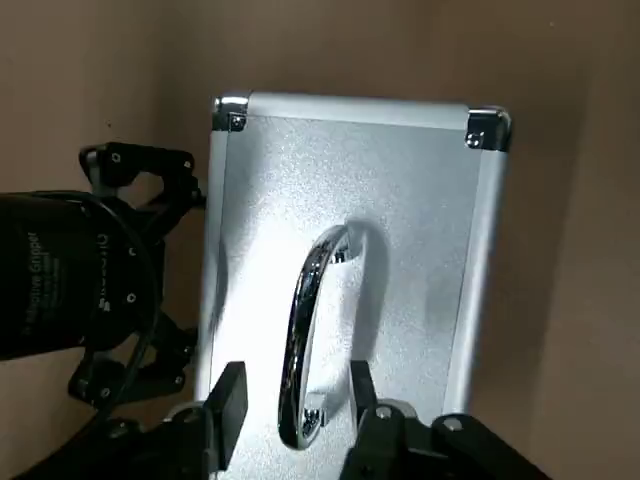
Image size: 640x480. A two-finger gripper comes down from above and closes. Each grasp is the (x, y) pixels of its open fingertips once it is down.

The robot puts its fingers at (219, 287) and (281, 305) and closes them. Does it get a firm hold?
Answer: No

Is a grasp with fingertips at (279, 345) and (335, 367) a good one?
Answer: Yes

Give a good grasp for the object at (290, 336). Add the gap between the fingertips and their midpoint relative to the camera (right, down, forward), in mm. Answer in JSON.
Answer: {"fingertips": [[276, 330], [343, 342]], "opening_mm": 34, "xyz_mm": [-6, 47, 191]}

